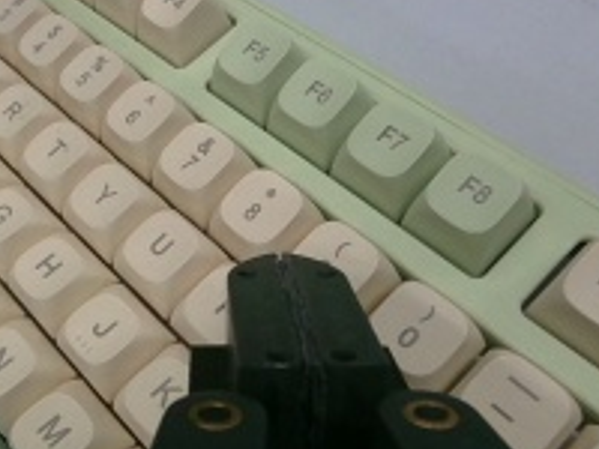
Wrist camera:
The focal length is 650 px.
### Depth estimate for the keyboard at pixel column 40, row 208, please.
5.5 inches

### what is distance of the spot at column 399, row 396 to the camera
2.8 inches

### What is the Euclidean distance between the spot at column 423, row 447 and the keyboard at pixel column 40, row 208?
4.2 inches

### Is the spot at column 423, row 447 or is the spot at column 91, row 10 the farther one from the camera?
the spot at column 91, row 10

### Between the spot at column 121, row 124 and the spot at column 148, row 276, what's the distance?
1.5 inches

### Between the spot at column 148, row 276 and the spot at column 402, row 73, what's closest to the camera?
the spot at column 148, row 276

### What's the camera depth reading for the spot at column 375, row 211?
5.3 inches

